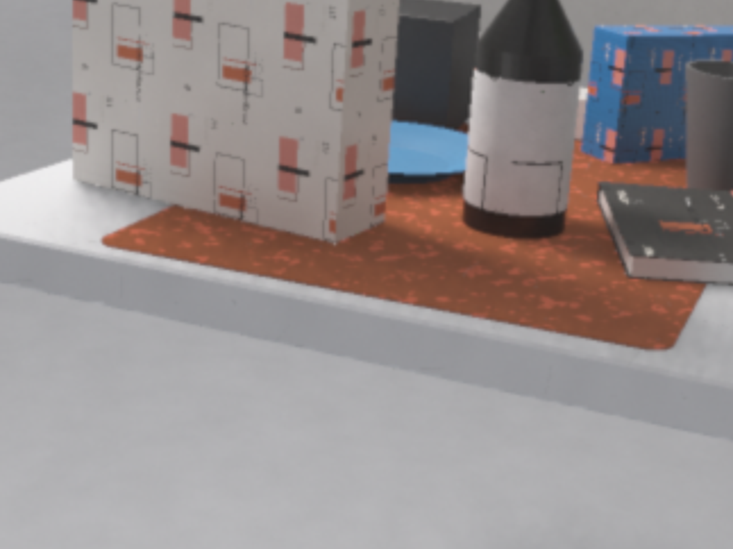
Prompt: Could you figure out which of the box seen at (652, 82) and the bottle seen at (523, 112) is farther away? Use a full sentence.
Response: Of the two, the box seen at (652, 82) and the bottle seen at (523, 112), the farther is the box.

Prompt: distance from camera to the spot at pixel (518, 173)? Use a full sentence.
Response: The depth of the spot at pixel (518, 173) is 77.9 cm.

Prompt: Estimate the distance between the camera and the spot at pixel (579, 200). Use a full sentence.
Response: Relative to the camera, the spot at pixel (579, 200) sits at a depth of 88.2 cm.

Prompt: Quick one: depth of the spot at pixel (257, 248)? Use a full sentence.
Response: The estimated depth of the spot at pixel (257, 248) from the camera is 74.9 cm.

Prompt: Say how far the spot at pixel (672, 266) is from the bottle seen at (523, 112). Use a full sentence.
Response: A straight line from the spot at pixel (672, 266) to the bottle seen at (523, 112) would be 12.5 cm long.

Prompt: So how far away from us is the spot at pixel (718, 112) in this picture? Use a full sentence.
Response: The spot at pixel (718, 112) is at a depth of 87.4 cm.

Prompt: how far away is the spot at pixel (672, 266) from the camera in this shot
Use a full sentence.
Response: The photo places the spot at pixel (672, 266) at a depth of 73.3 cm.

